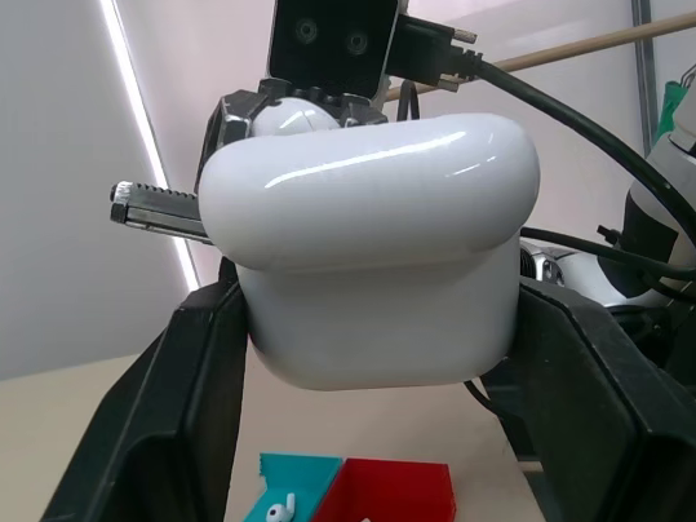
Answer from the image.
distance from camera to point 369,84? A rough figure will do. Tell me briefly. From the viewpoint of this photo, point 369,84 is 0.19 meters away.
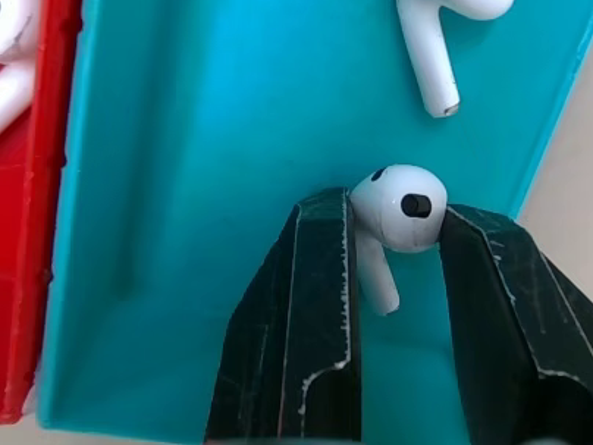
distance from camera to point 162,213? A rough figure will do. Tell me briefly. From the viewpoint of this photo, point 162,213 is 0.10 meters away.
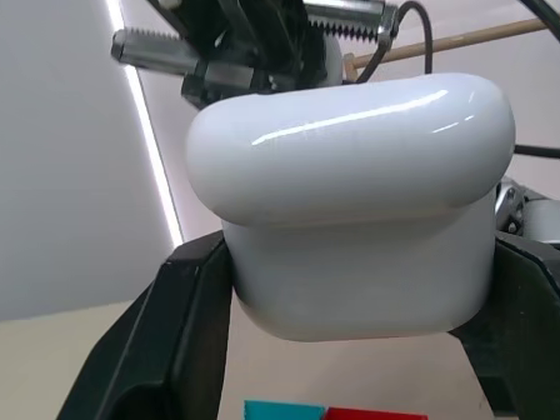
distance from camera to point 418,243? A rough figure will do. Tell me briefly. From the viewpoint of this photo, point 418,243 is 0.08 meters away.
